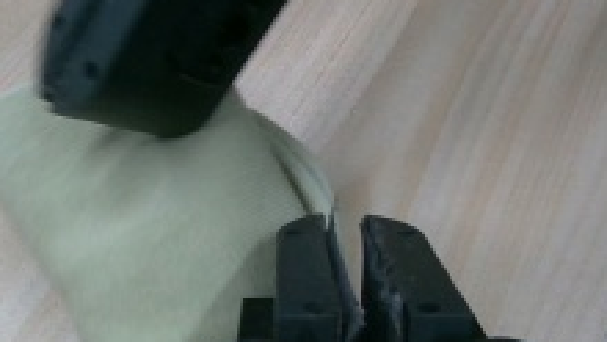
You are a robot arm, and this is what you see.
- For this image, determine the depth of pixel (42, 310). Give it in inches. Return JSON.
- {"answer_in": 5.0}
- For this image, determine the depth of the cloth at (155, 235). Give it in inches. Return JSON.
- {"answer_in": 3.7}
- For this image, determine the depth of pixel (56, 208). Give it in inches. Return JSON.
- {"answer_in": 3.9}
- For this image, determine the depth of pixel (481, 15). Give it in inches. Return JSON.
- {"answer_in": 6.8}
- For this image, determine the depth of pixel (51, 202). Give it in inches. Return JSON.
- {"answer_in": 3.9}
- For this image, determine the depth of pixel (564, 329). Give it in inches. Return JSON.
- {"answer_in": 5.0}
